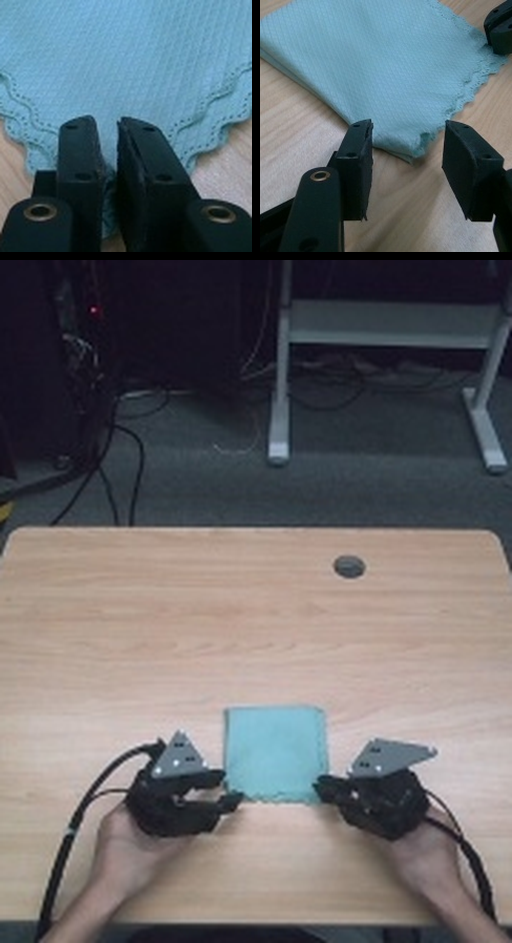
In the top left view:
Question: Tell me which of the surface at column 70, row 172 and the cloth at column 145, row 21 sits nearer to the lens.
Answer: the surface at column 70, row 172

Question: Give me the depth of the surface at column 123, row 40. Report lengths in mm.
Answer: 143 millimetres

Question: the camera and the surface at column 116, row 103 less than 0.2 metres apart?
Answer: yes

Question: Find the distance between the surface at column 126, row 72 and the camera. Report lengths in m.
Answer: 0.127 metres

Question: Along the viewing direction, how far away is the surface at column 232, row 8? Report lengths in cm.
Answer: 14.8 centimetres

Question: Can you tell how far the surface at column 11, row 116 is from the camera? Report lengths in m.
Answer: 0.123 metres

